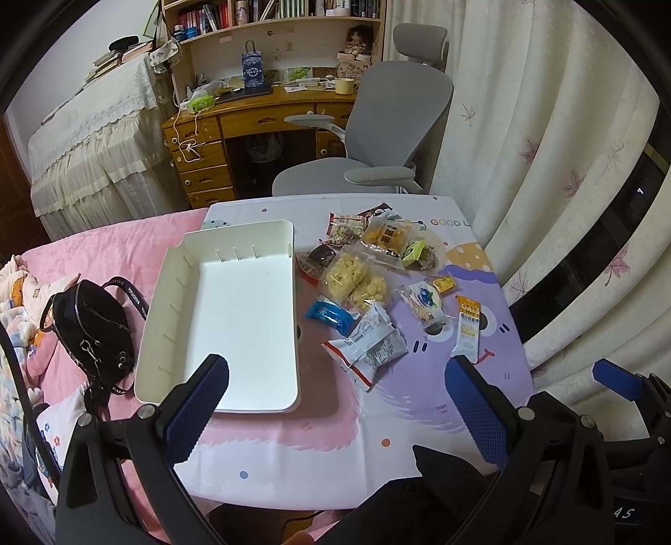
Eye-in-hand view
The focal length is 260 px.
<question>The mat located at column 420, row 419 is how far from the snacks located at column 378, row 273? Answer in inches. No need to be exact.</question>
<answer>10 inches</answer>
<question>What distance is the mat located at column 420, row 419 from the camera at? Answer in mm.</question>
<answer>334 millimeters</answer>
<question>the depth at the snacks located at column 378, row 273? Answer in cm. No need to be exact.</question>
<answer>45 centimeters</answer>
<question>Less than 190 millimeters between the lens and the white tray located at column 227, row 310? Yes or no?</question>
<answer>no</answer>
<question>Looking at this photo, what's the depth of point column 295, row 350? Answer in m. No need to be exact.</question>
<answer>0.31 meters</answer>
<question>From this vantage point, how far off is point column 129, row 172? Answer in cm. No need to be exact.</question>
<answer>101 centimeters</answer>
